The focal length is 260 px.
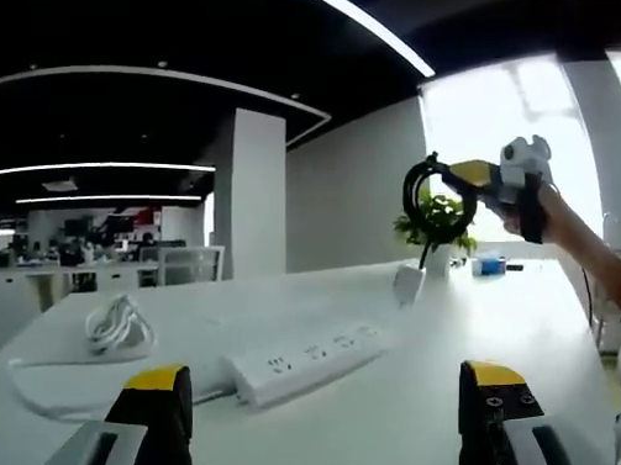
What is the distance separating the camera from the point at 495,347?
25.7 centimetres

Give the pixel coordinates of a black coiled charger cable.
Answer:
(429, 190)

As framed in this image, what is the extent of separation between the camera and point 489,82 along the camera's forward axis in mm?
1797

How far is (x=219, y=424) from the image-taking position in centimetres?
16.0

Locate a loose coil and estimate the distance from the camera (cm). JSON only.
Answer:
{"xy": [116, 326], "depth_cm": 29.4}

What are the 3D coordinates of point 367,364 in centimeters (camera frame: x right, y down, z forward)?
(6.6, 15.4, 27.4)

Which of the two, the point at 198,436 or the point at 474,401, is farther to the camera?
the point at 198,436

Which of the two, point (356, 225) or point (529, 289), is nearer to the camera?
point (529, 289)

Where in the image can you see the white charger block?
(410, 286)

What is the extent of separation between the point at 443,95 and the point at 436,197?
77.71 inches

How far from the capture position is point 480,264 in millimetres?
903

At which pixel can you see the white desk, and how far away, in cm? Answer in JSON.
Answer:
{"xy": [382, 455], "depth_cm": 12.2}

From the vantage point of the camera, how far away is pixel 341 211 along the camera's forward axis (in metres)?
3.29

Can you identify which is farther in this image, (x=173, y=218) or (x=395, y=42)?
(x=173, y=218)

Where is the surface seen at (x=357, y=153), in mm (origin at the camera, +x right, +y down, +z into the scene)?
(570, -978, 3092)

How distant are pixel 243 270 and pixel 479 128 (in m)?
2.86

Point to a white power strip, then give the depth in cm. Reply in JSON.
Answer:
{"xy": [301, 363], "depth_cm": 23.8}

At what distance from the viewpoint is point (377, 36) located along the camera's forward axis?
1628 mm

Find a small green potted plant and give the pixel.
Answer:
(437,221)

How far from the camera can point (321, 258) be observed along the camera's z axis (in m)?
3.56

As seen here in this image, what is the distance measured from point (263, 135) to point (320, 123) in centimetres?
92.5

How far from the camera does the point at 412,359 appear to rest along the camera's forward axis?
0.888 ft

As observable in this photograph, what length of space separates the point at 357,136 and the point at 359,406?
3.24 metres
